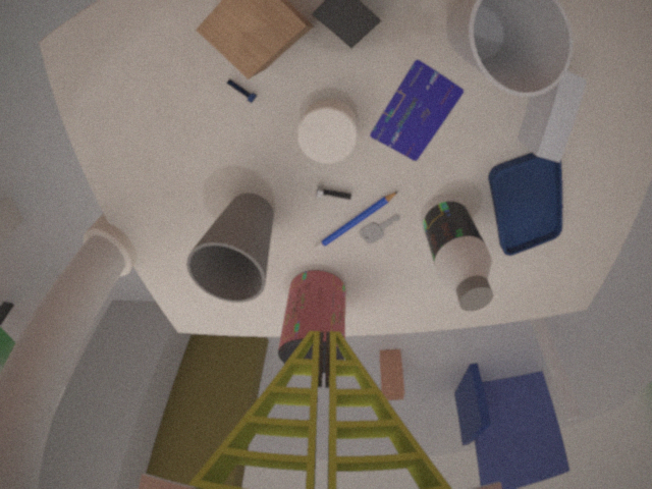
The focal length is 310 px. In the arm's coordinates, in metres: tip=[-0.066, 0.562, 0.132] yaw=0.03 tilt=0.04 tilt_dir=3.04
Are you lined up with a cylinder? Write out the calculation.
Cylinder: pixel (327, 131)
Going straight down, the gripper lands at: (337, 144)
Offset right in the picture ≈ -0.009 m
Offset up in the picture ≈ 0.010 m
Picture right, in the arm's axes = (cos(yaw), sin(yaw)) = (cos(0.03), sin(0.03)) = (1.000, 0.030)
Picture up, in the arm's axes = (-sin(yaw), cos(yaw)) = (-0.030, 1.000)
Move = offset right * picture right + offset up * picture up = -0.009 * (1.000, 0.030) + 0.010 * (-0.030, 1.000) = (-0.009, 0.010) m
New position = tip + move = (-0.066, 0.562) + (-0.009, 0.010) = (-0.075, 0.572) m
Length of the move = sqrt((-0.009)^2 + 0.010^2) = 0.013 m
Lined up (within 0.02 m)? 0.013 < 0.02, so yes
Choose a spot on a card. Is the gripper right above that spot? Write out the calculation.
Card: pixel (417, 110)
Going straight down, the gripper lands at: (337, 144)
Offset right in the picture ≈ 0.070 m
Offset up in the picture ≈ 0.026 m
Picture right, in the arm's axes = (cos(yaw), sin(yaw)) = (cos(0.03), sin(0.03)) = (1.000, 0.030)
Picture up, in the arm's axes = (-sin(yaw), cos(yaw)) = (-0.030, 1.000)
Move = offset right * picture right + offset up * picture up = 0.070 * (1.000, 0.030) + 0.026 * (-0.030, 1.000) = (0.069, 0.028) m
New position = tip + move = (-0.066, 0.562) + (0.069, 0.028) = (0.003, 0.590) m
Length of the move = sqrt(0.069^2 + 0.028^2) = 0.074 m
Lined up (within 0.02 m)? 0.074 >= 0.02, so no
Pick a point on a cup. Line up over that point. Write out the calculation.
Cup: pixel (228, 264)
Going straight down, the gripper lands at: (337, 144)
Offset right in the picture ≈ -0.108 m
Offset up in the picture ≈ -0.122 m
Picture right, in the arm's axes = (cos(yaw), sin(yaw)) = (cos(0.03), sin(0.03)) = (1.000, 0.030)
Picture up, in the arm's axes = (-sin(yaw), cos(yaw)) = (-0.030, 1.000)
Move = offset right * picture right + offset up * picture up = -0.108 * (1.000, 0.030) + (-0.122) * (-0.030, 1.000) = (-0.104, -0.125) m
New position = tip + move = (-0.066, 0.562) + (-0.104, -0.125) = (-0.170, 0.437) m
Length of the move = sqrt((-0.104)^2 + (-0.125)^2) = 0.163 m
Lined up before the move (within 0.02 m)? 0.163 >= 0.02, so no
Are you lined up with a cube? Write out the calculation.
Cube: pixel (254, 32)
Going straight down, the gripper lands at: (337, 144)
Offset right in the picture ≈ -0.059 m
Offset up in the picture ≈ 0.094 m
Picture right, in the arm's axes = (cos(yaw), sin(yaw)) = (cos(0.03), sin(0.03)) = (1.000, 0.030)
Picture up, in the arm's axes = (-sin(yaw), cos(yaw)) = (-0.030, 1.000)
Move = offset right * picture right + offset up * picture up = -0.059 * (1.000, 0.030) + 0.094 * (-0.030, 1.000) = (-0.062, 0.092) m
New position = tip + move = (-0.066, 0.562) + (-0.062, 0.092) = (-0.128, 0.654) m
Length of the move = sqrt((-0.062)^2 + 0.092^2) = 0.111 m
Lined up (within 0.02 m)? 0.111 >= 0.02, so no
